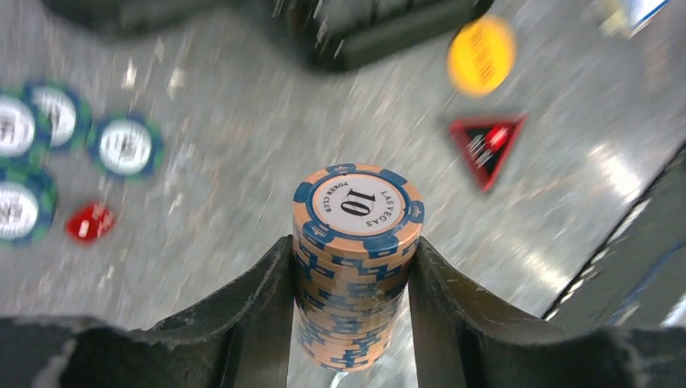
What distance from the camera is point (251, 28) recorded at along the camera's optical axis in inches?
9.34

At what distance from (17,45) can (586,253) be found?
16.44 inches

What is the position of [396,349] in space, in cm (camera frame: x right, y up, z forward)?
(4.2, -12.1, 30.5)

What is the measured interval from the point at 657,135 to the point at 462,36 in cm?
20.2

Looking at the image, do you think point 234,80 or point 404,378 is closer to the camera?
point 234,80

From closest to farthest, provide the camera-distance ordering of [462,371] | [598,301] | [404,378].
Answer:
[462,371]
[404,378]
[598,301]

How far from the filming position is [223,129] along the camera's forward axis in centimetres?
24.5

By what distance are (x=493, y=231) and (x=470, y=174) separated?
0.051m

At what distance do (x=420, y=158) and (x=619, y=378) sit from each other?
0.249 m

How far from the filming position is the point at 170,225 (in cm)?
24.9

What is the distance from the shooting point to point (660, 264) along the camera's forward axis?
349 millimetres

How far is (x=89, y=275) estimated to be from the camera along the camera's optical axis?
24.5 centimetres

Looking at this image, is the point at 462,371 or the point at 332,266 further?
the point at 332,266

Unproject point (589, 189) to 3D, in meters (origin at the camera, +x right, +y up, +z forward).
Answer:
(0.203, 0.004, 0.317)

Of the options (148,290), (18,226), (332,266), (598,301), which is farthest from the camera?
(598,301)

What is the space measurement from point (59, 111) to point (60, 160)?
0.027m

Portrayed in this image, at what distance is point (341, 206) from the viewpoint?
117 millimetres

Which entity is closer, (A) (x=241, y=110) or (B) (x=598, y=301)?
(A) (x=241, y=110)

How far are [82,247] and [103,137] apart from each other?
0.223ft

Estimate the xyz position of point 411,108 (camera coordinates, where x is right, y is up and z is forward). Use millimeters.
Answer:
(47, 58, 269)

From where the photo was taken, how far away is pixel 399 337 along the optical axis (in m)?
0.304

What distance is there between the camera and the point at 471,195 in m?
0.293

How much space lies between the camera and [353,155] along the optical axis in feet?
0.875
